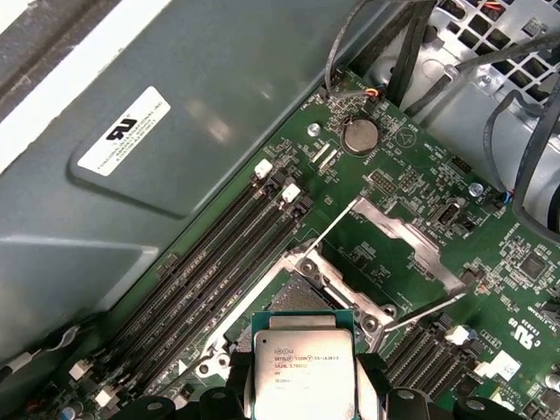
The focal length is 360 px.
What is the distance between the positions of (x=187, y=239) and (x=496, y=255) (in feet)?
0.587

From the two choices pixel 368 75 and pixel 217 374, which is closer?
pixel 217 374

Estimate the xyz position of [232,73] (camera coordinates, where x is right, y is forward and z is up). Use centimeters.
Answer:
(-1.7, 13.0, 5.0)

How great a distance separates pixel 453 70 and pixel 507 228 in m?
0.105

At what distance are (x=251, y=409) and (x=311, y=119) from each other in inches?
6.23

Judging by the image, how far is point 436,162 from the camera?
21.0cm

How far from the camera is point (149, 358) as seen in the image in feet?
0.663

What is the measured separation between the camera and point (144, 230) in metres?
0.170

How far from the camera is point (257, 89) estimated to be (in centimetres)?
15.9

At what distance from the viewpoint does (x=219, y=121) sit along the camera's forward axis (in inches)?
5.92

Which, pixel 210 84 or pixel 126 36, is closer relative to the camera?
pixel 126 36

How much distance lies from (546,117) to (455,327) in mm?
108

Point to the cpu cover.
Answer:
(421, 250)

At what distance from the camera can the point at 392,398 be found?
0.341ft

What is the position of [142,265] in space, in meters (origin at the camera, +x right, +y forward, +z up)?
(-0.080, 0.207, -0.033)

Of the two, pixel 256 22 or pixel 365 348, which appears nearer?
pixel 256 22

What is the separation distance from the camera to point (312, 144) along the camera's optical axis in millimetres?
215

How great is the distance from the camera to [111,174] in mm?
113
